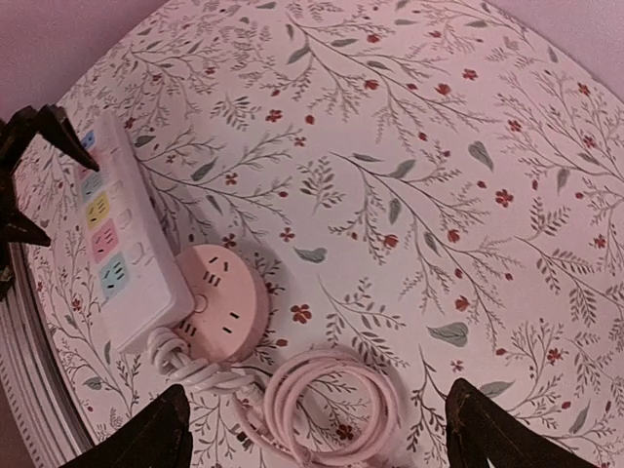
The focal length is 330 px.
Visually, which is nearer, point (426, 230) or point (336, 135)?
point (426, 230)

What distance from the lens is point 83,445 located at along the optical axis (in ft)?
0.879

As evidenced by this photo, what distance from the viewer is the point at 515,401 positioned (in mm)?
209

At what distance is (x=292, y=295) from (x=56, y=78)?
0.607 meters

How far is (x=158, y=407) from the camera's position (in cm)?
7.5

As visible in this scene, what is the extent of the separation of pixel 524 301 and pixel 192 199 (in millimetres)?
318

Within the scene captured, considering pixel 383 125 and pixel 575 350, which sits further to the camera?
pixel 383 125

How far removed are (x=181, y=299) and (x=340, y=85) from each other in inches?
10.07

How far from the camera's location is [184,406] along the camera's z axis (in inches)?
3.56

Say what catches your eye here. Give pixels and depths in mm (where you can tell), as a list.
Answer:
- pink round socket (220,301): 249 mm
- pink coiled cable (331,400)
- strip (122,244): 254 mm

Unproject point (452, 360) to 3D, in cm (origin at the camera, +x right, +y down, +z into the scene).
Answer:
(10.8, 9.9, 23.1)

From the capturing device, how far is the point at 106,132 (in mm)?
331

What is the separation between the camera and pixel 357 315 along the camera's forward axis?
0.256 metres

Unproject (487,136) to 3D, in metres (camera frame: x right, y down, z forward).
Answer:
(0.163, -0.090, 0.276)

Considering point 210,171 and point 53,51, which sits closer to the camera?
point 210,171

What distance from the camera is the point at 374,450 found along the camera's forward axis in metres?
0.201

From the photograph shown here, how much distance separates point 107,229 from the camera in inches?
10.53

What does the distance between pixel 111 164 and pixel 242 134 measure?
145mm
